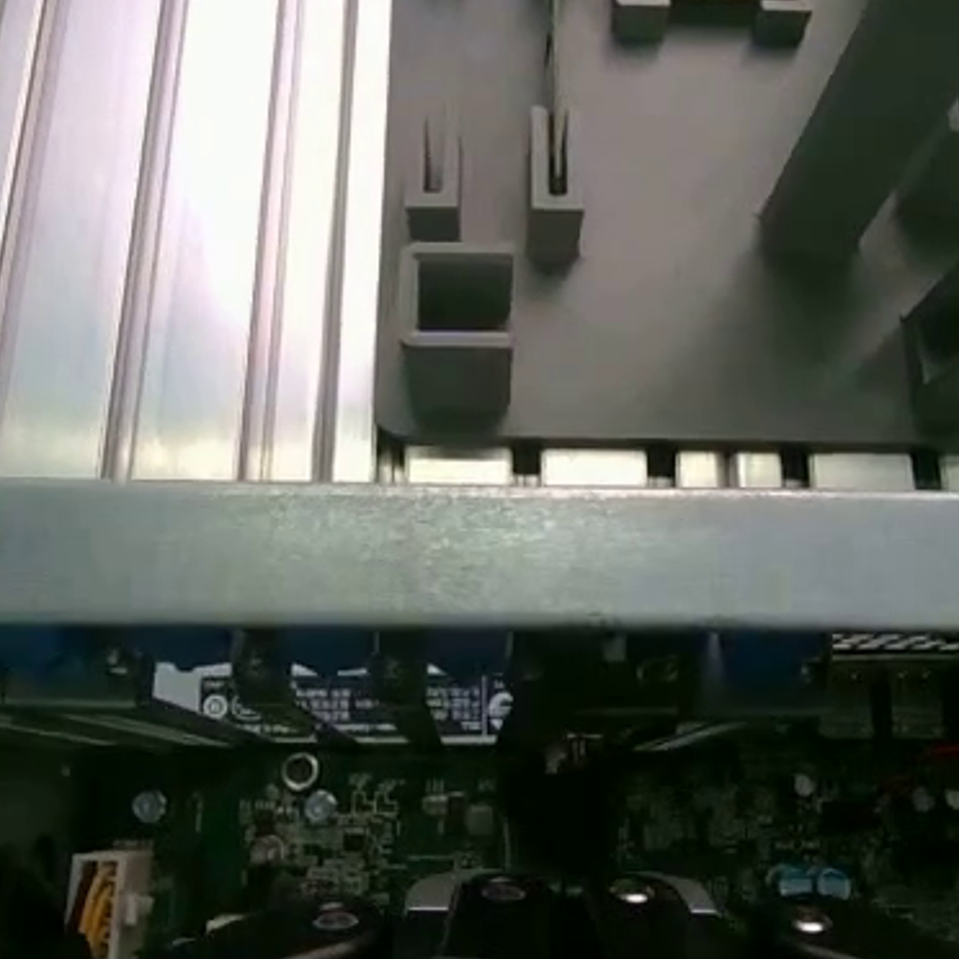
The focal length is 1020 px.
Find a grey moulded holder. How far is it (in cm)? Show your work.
Location: (455, 305)
Edges: (400, 335), (511, 335)
Apparent size = 511 − 400 = 111 px
True size ≈ 2.9 cm
Distance = focal length × true size / apparent size = 1020 × 2.9 / 111 = 26.6 cm
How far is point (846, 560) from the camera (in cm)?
11.6
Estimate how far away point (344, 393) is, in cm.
30.7
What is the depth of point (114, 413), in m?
0.30
